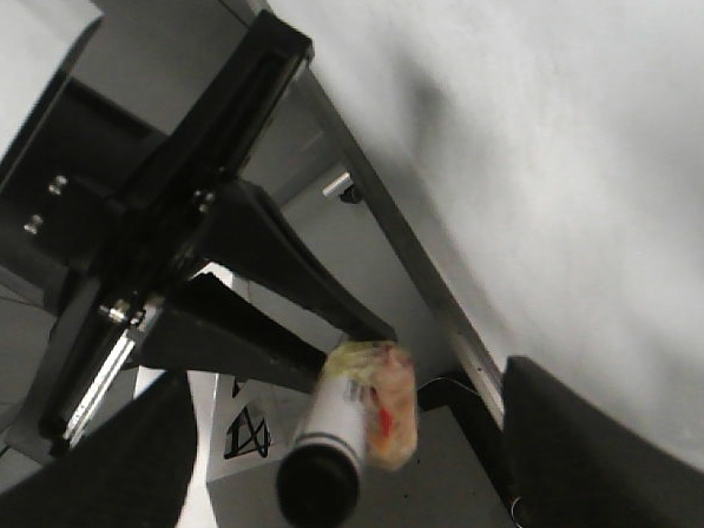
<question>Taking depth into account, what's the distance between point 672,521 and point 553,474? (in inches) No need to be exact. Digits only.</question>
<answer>1</answer>
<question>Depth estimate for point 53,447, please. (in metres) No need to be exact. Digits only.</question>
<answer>0.17</answer>
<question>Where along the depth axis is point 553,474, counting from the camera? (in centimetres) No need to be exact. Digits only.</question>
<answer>9</answer>
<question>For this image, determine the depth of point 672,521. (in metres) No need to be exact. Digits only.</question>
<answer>0.06</answer>
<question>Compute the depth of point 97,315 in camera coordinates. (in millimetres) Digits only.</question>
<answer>169</answer>
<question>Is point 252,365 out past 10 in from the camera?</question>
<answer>no</answer>
